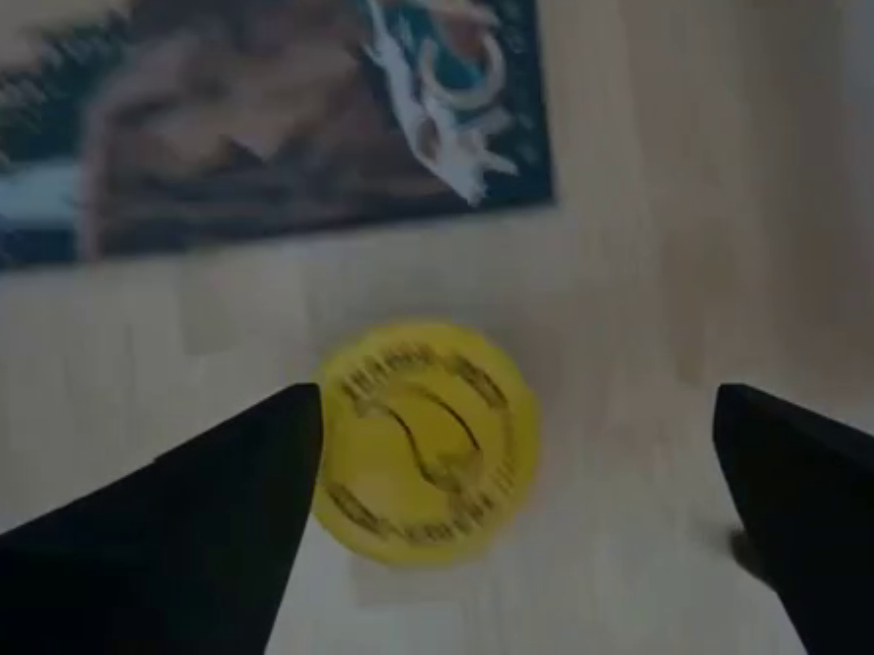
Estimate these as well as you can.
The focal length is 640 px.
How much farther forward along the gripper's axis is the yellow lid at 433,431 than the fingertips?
1.1 cm
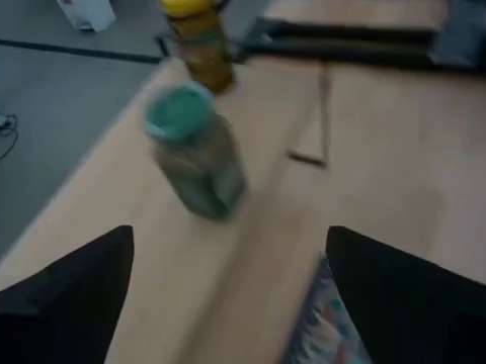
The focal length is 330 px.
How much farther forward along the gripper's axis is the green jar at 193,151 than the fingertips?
8.9 cm
